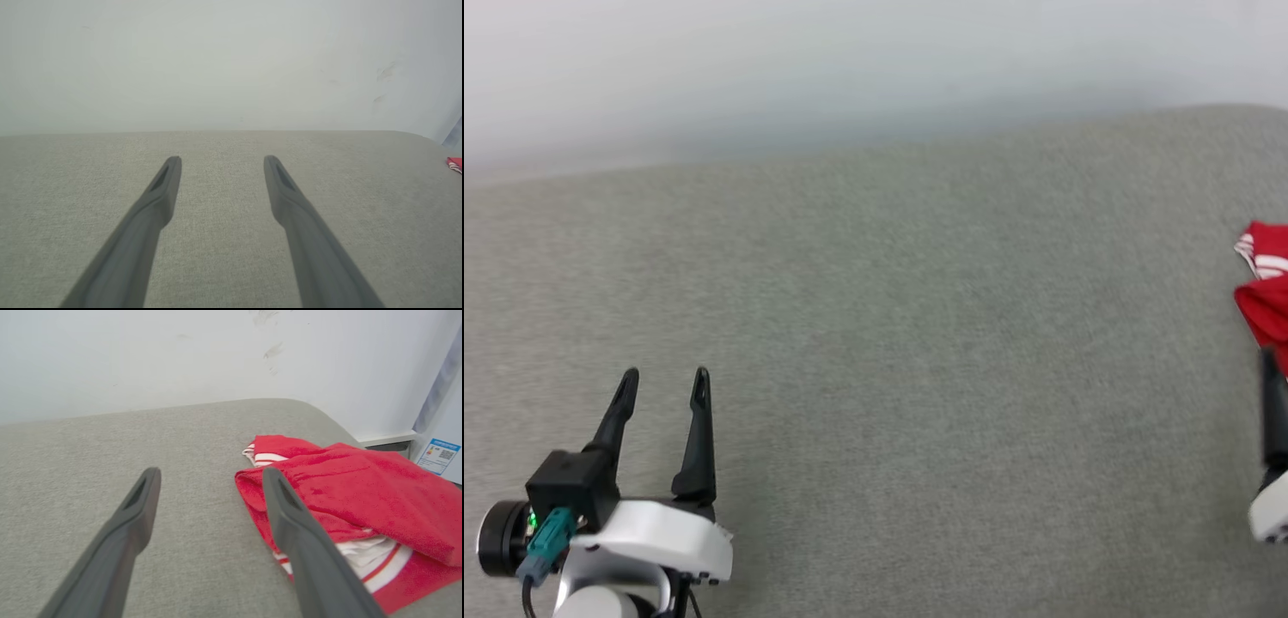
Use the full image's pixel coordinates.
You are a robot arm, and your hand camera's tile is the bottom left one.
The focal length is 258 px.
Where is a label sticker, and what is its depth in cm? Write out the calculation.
Pixel: (438, 456)
Edge pixels: (427, 447), (450, 462)
Apparent size = √((450 − 427)² + (462 − 447)²) = 27 px
Physical size ≈ 7.8 cm
Depth = focal length × physical size ÷ apparent size = 258 × 7.8 ÷ 27 = 74.5 cm
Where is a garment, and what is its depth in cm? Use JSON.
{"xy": [374, 499], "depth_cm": 20.1}
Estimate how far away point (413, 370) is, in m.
0.68
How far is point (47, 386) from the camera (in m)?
0.56
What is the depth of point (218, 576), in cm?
19.0
